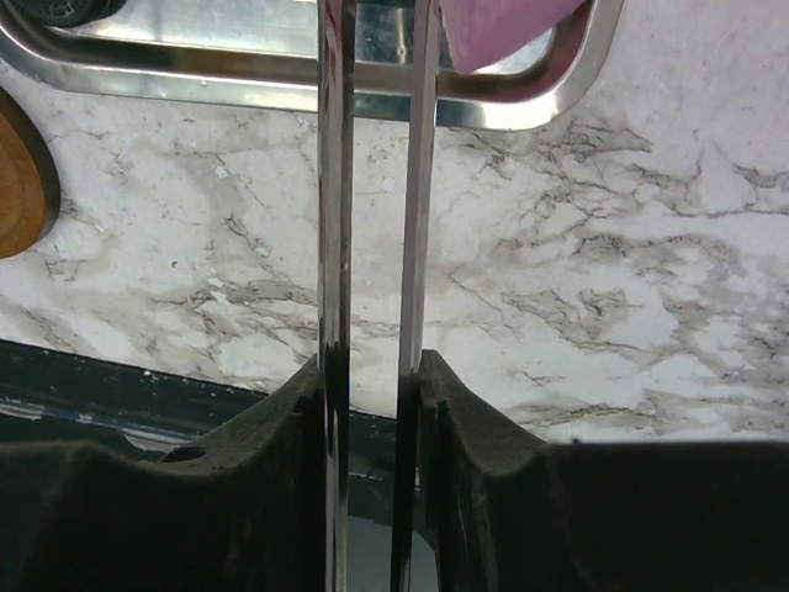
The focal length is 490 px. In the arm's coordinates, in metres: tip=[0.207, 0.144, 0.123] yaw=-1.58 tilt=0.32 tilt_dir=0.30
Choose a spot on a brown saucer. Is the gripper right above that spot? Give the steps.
Brown saucer: pixel (28, 173)
Where the gripper would land: (402, 213)
Gap right in the picture ≈ -0.181 m
Gap up in the picture ≈ 0.020 m
Picture right, in the arm's axes = (cos(yaw), sin(yaw)) = (cos(-1.58), sin(-1.58)) = (-0.009, -1.000)
Picture up, in the arm's axes = (-sin(yaw), cos(yaw)) = (1.000, -0.009)
Move = gap right · picture right + gap up · picture up = -0.181 · (-0.009, -1.000) + 0.020 · (1.000, -0.009) = (0.022, 0.181) m
Goal = tip + move = (0.207, 0.144) + (0.022, 0.181) = (0.229, 0.325) m
Length of the move = √(0.022² + 0.181²) = 0.182 m
Lined up (within 0.02 m)? 0.182 ≥ 0.02, so no
